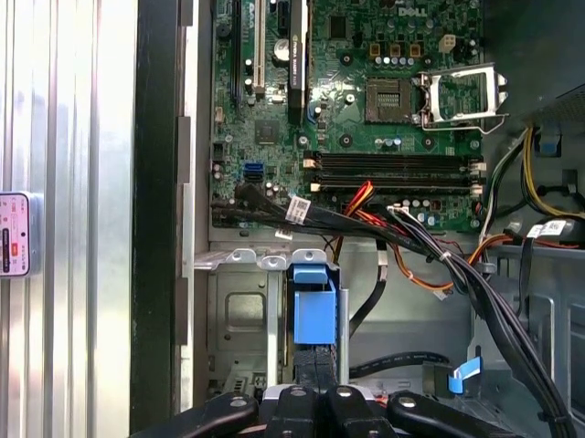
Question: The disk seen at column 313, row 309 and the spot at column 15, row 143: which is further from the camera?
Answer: spot at column 15, row 143

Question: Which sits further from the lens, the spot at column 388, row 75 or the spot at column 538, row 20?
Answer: spot at column 388, row 75

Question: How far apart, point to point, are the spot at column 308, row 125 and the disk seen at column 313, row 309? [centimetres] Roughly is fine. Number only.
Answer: 19

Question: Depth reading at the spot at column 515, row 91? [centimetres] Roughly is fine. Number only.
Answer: 29

